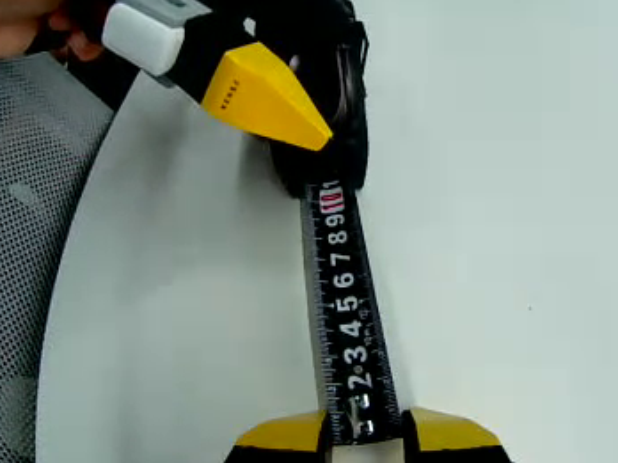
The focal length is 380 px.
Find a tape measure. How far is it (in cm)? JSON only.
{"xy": [356, 380], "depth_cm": 11.5}
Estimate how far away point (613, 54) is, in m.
0.26
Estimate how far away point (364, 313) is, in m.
0.13
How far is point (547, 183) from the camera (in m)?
0.18
